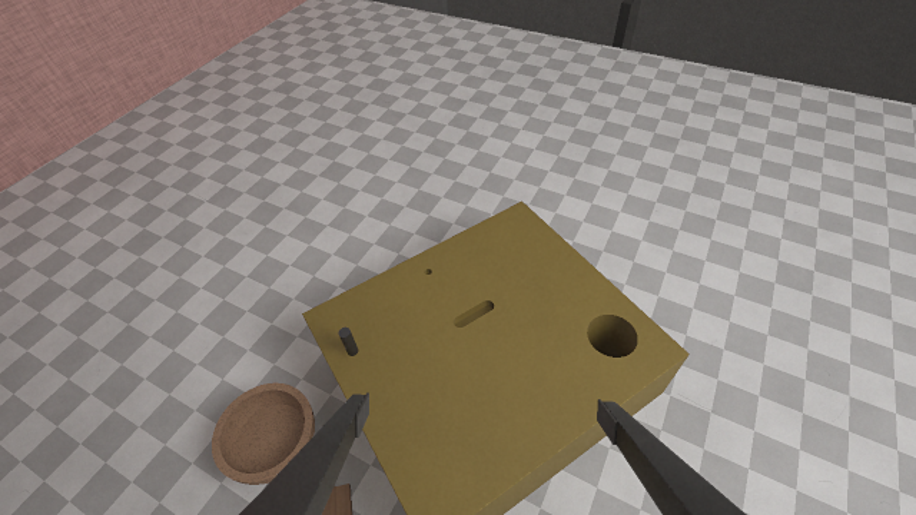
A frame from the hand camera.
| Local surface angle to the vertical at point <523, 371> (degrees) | 90 |
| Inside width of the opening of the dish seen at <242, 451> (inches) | 2 |
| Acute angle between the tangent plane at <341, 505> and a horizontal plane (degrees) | 0 |
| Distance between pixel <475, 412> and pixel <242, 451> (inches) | 6 |
